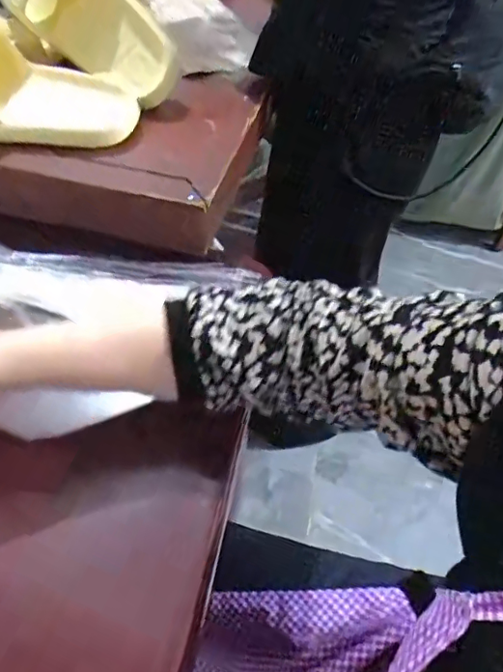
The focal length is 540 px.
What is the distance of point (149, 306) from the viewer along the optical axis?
0.52 metres

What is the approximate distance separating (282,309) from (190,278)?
0.565 feet

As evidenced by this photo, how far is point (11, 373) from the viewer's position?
34.9cm

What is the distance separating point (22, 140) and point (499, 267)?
5.347ft

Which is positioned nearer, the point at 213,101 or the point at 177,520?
the point at 177,520

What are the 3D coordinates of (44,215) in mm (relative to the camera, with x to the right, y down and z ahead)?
(-214, -125, 549)

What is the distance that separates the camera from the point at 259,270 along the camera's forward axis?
55.9 cm

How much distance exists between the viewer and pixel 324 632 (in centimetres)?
55.3

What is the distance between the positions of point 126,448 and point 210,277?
0.18m

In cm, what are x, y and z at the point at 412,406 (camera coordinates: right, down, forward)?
(8.9, 3.9, 30.5)

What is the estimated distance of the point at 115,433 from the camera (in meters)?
0.49

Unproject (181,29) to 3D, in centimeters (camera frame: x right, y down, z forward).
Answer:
(-8.9, -38.6, 66.2)

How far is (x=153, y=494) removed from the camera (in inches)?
20.01

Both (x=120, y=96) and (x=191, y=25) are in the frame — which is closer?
(x=120, y=96)

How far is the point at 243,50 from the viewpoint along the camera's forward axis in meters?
0.70

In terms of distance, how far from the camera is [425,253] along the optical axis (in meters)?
1.72

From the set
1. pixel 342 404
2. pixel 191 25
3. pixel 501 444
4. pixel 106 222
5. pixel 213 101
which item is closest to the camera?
pixel 501 444

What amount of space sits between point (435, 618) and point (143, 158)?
441mm

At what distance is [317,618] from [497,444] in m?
0.35

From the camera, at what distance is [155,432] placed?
496mm

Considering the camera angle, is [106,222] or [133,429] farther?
[106,222]

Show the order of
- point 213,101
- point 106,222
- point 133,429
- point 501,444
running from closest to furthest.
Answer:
point 501,444 → point 133,429 → point 106,222 → point 213,101

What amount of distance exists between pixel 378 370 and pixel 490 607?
0.12 metres
